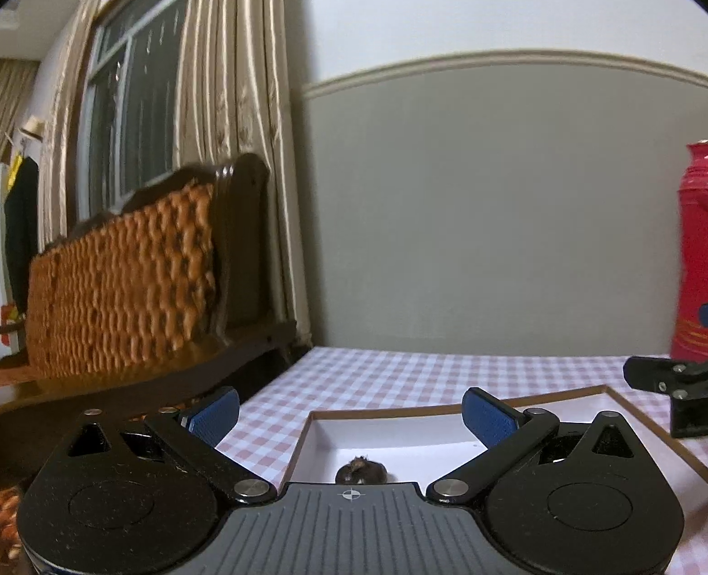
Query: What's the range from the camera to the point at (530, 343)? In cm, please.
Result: 55.6 cm
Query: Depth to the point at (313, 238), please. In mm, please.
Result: 703 mm
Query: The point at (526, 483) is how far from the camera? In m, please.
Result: 0.055 m
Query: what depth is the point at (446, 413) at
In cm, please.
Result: 30.9 cm
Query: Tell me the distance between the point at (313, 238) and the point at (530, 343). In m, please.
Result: 0.479 m
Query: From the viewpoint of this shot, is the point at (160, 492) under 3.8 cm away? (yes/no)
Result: no
